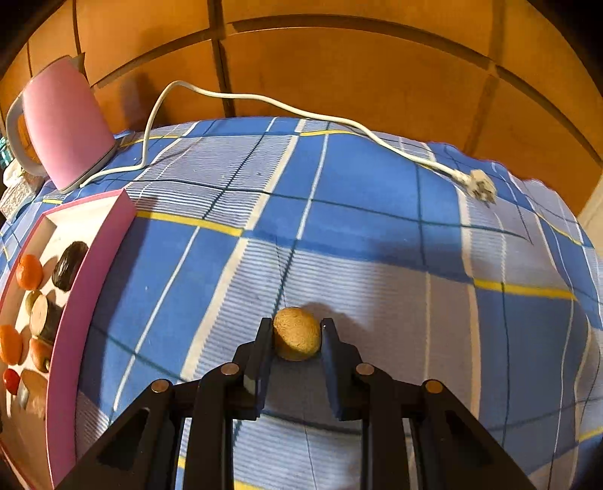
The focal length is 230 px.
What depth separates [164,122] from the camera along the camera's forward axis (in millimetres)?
327

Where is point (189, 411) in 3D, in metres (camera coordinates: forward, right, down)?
(0.063, -0.038, 0.052)

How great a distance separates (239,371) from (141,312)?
0.10 meters

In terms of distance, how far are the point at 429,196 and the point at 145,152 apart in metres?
0.30

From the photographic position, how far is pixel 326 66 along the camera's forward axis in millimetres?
225

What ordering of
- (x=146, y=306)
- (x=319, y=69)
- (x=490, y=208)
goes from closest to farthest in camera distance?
(x=146, y=306) < (x=490, y=208) < (x=319, y=69)

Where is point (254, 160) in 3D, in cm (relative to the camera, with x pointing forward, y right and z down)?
(22.2, -4.4, -10.7)

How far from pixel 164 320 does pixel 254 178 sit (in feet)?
0.48

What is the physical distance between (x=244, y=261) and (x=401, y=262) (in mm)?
107

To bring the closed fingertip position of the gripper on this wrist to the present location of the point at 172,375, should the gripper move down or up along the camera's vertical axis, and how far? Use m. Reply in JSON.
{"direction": "down", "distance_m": 0.028}

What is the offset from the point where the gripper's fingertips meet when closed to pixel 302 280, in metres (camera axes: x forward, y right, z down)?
(0.014, 0.002, -0.026)

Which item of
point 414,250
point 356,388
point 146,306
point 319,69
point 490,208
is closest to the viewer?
point 356,388

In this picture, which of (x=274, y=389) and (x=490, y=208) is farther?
(x=490, y=208)

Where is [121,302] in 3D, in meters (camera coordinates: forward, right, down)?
(0.132, -0.128, 0.029)

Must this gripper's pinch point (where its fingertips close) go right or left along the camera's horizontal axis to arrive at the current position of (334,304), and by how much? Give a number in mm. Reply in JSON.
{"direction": "right", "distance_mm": 21}

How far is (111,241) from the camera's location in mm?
146

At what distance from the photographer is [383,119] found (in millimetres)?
267

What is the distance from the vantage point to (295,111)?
24.2 centimetres

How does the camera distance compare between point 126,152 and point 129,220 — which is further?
point 126,152

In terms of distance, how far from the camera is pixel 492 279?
13.6 centimetres

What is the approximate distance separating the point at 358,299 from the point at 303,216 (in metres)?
0.07

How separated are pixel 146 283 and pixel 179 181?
0.12 m

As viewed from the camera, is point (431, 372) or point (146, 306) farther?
point (146, 306)

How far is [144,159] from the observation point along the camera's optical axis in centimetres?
21.5

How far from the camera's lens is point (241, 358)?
87 millimetres

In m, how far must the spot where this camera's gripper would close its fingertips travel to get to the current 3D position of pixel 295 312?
0.02

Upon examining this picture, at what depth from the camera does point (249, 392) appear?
0.07 metres
